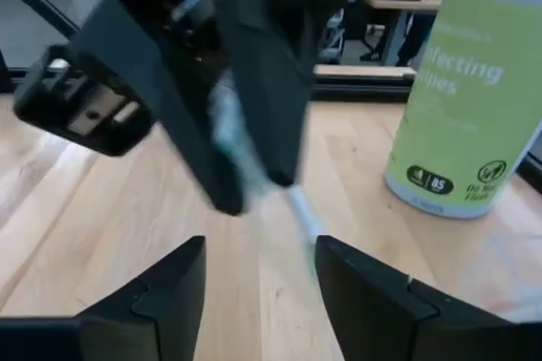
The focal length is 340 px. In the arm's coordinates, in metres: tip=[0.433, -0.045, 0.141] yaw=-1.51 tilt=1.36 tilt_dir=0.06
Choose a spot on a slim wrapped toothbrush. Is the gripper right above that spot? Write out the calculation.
Slim wrapped toothbrush: at (252, 172)
Going straight down, the gripper lands at: (260, 248)
Offset right in the picture ≈ -0.006 m
Offset up in the picture ≈ -0.009 m (measured parallel to the ground, though from here the point appears above the landing spot)
Picture right, in the arm's axes = (cos(yaw), sin(yaw)) = (cos(-1.51), sin(-1.51)) = (0.061, -0.998)
Picture up, in the arm's axes = (-sin(yaw), cos(yaw)) = (0.998, 0.061)
Move = offset right · picture right + offset up · picture up = -0.006 · (0.061, -0.998) + (-0.009) · (0.998, 0.061) = (-0.009, 0.005) m
Target = tip + move = (0.433, -0.045) + (-0.009, 0.005) = (0.424, -0.040) m
Distance to move = √((-0.009)² + 0.005²) = 0.010 m
Lined up (within 0.02 m)? 0.010 < 0.02, so yes
